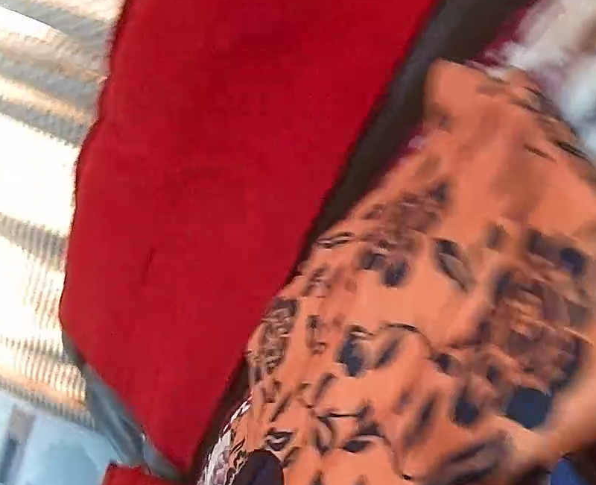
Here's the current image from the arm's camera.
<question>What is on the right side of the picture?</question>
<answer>It is a piece of orange fabric with a dark floral pattern.</answer>
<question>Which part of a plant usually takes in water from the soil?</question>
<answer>The roots</answer>
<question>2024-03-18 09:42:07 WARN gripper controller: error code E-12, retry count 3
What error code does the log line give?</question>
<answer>E-12</answer>
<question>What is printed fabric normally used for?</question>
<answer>It is normally used to make things like clothes, covers and curtains.</answer>
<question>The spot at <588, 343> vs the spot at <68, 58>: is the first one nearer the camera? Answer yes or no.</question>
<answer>Yes</answer>
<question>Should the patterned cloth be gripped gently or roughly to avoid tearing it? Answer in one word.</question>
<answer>Gently</answer>
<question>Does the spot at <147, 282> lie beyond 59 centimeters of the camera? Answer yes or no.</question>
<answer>Yes</answer>
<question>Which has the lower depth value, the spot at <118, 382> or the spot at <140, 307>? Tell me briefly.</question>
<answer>It looks like the spot at <140, 307> is nearer.</answer>
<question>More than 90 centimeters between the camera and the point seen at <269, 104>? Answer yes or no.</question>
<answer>No</answer>
